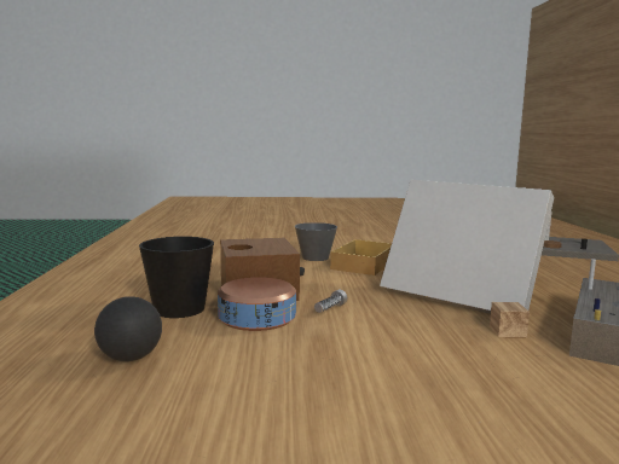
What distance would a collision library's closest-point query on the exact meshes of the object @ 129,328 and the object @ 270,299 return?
Around 7.8 centimeters

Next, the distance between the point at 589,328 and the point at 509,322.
Around 7.3 centimeters

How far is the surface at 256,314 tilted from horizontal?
Around 90°

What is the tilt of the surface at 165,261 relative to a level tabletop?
Around 81°

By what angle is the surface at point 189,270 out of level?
Around 81°

